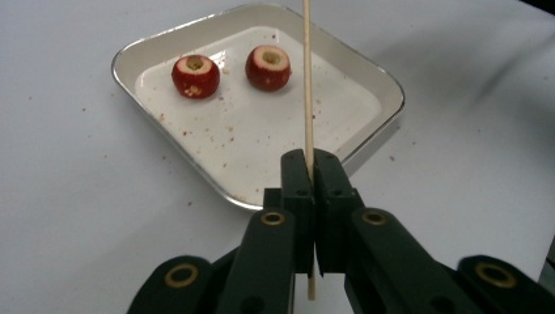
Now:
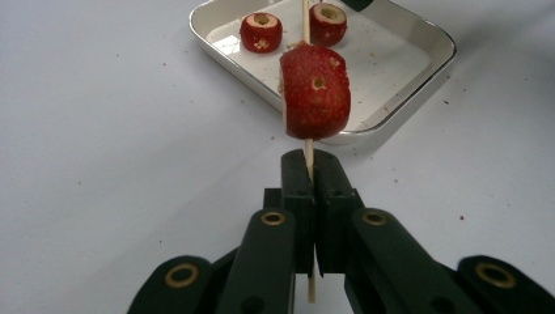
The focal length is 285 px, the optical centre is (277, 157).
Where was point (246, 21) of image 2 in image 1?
[177, 65]
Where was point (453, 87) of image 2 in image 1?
[402, 139]
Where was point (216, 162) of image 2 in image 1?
[118, 236]
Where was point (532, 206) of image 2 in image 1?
hidden
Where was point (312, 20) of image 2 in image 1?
[251, 66]
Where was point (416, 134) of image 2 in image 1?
hidden
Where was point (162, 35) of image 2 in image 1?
[89, 75]
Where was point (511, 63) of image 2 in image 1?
[465, 111]
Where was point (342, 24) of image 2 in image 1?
[284, 70]
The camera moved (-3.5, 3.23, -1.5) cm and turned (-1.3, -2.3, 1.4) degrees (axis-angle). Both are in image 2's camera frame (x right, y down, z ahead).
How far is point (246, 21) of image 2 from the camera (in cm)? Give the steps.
In image 1: (177, 65)
Lens distortion: small
Corrected for the turn = (177, 65) rotated by (1.3, 2.3, -1.4) degrees = (187, 61)
Disparity in x = 187 − 246 = -59 px
Pixels from centre = 187 − 277 = -90 px
Depth = (focal length × move right − pixels from centre × move ahead) / disparity = (285 × (-3.5) − (-90) × (-1.5)) / (-59) = (-997.5 − 135) / (-59) = -1132.5 / (-59) = 19.2 cm
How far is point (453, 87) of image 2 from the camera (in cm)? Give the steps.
In image 1: (402, 139)
Lens distortion: small
Corrected for the turn = (402, 139) rotated by (1.3, 2.3, -1.4) degrees = (416, 129)
Disparity in y = 129 − 87 = 42 px
Pixels from centre = 129 − 157 = -28 px
Depth = (focal length × move down − pixels from centre × move ahead) / disparity = (285 × 3.23 − (-28) × (-1.5)) / 42 = (920.55 − 42) / 42 = 878.55 / 42 = 20.9 cm
